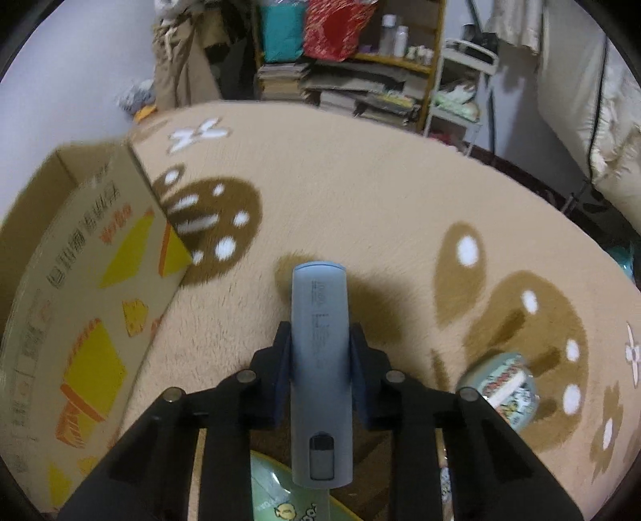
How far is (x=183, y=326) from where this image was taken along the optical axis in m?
0.145

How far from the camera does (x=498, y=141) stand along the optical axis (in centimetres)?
83.8

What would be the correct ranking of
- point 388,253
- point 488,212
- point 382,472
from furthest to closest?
point 488,212
point 388,253
point 382,472

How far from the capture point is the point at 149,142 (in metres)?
0.290

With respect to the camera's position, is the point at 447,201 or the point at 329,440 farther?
the point at 447,201

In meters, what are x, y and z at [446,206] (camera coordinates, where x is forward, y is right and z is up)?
(0.202, 0.117, 0.056)

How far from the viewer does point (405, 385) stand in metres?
0.070

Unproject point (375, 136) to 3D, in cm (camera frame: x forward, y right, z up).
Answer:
(26.5, 6.9, 15.8)

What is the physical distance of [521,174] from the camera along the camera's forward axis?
34.31 inches

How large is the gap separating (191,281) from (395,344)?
0.479ft

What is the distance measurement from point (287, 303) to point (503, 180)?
304 millimetres

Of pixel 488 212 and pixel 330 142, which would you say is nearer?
pixel 488 212

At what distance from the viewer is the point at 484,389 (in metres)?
0.106

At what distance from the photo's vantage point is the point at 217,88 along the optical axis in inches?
30.53

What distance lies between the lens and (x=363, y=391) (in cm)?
7.2

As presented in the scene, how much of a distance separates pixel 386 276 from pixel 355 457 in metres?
0.119

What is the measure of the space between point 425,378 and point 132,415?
0.648 ft
